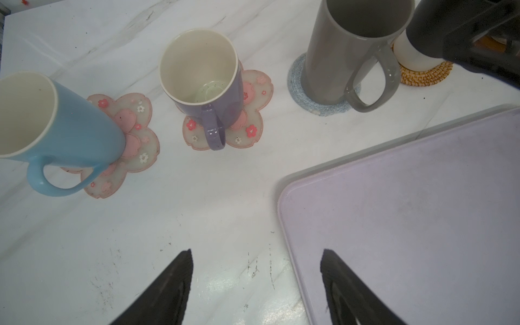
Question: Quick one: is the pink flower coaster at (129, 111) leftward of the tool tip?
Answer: Yep

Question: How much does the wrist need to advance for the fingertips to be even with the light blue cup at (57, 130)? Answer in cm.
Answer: 10.2

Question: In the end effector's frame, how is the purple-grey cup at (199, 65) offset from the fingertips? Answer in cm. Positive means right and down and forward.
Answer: -7.7, -8.1, 20.5

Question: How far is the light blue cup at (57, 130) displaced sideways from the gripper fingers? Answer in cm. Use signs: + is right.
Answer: -18.9

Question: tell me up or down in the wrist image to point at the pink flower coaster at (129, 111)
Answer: up

